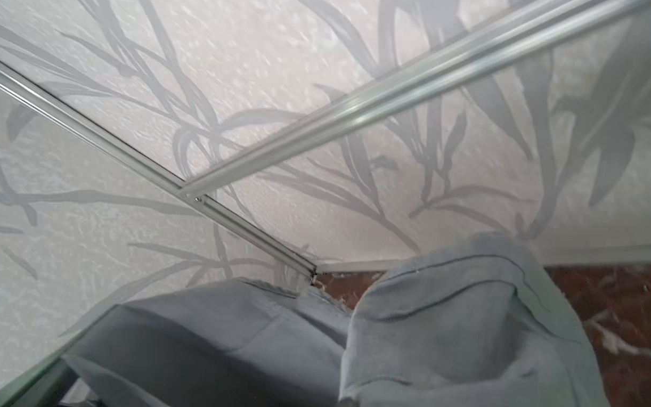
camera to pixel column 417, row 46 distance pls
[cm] ~36.4 cm
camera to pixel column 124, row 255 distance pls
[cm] ~78.5 cm
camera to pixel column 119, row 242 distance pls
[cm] ~78.1 cm
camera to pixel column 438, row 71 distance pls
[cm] ~34.7 cm
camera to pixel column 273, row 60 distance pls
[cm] ~45.5 cm
